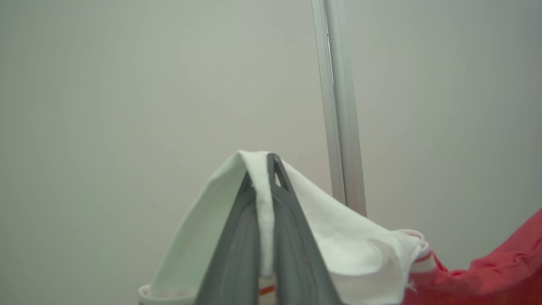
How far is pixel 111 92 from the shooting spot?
0.326m

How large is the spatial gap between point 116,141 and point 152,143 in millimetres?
54

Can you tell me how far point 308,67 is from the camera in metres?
0.408

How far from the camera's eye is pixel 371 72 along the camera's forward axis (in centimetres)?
43.0

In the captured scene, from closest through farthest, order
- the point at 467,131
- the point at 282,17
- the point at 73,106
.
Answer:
the point at 73,106
the point at 282,17
the point at 467,131

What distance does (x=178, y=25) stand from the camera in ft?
1.171

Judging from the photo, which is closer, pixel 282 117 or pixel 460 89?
pixel 282 117

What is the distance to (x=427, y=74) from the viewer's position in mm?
454

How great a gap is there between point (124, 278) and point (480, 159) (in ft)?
2.479

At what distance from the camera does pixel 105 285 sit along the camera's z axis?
306 mm

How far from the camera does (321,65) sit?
1.397 ft

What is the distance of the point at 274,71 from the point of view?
39.0cm

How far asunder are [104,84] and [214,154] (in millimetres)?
209

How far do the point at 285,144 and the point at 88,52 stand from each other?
362 mm

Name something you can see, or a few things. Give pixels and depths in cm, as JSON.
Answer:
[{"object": "pale wall", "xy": [127, 106], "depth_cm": 33.0}]

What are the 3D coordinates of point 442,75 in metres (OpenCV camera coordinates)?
(0.396, -0.170, 0.458)

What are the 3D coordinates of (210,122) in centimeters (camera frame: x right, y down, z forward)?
(-10.2, -4.6, 35.6)

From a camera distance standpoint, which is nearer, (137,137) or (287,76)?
(137,137)
